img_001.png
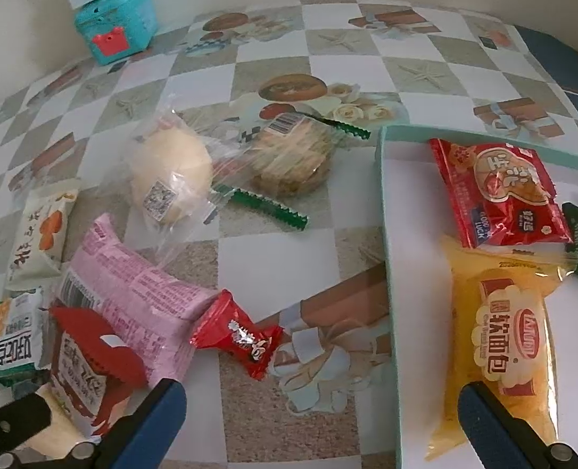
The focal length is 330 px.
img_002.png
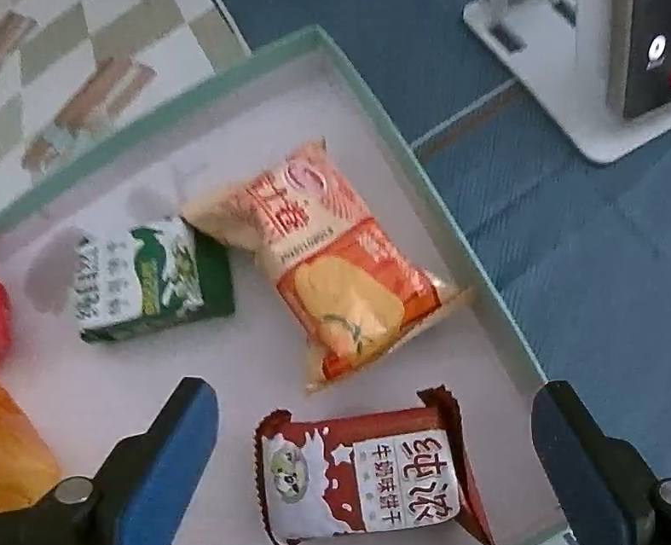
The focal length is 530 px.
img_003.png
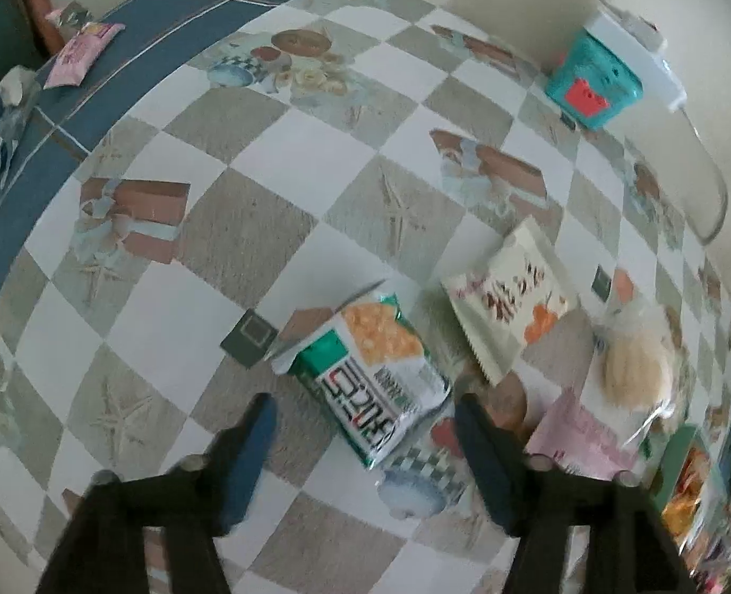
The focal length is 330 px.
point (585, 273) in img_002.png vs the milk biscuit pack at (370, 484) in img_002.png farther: Point (585, 273) in img_002.png.
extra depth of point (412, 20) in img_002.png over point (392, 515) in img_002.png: 10 cm.
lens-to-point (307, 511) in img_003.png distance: 13 cm.
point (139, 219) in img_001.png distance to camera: 20 cm.
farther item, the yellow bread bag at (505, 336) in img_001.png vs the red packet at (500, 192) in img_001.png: The red packet.
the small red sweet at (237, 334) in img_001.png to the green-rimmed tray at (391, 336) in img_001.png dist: 7 cm.
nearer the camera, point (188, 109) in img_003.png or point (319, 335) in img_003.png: Point (319, 335) in img_003.png.
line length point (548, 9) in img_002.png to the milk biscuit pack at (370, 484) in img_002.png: 24 cm.
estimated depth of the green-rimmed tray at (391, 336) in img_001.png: 15 cm.
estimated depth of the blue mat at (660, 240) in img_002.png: 19 cm.
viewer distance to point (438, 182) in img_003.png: 19 cm.
